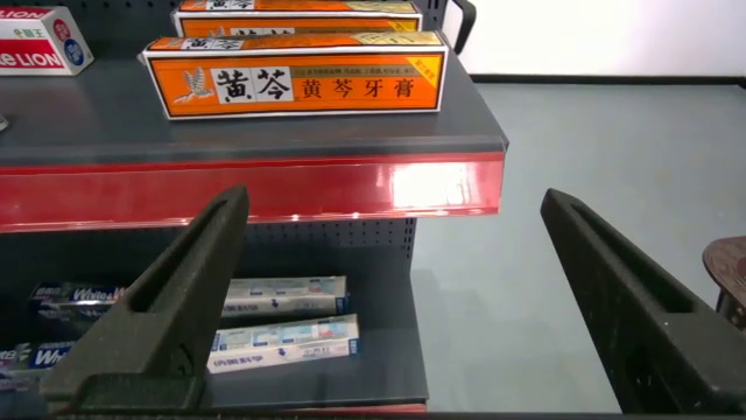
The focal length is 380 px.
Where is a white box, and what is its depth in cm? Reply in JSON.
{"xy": [262, 345], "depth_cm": 55.6}
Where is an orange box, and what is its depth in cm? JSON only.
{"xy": [368, 71], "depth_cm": 25.8}
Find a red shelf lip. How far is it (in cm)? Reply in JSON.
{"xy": [114, 196], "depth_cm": 24.7}
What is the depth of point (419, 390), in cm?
56.2
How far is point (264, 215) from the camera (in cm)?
25.6
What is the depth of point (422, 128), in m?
0.259
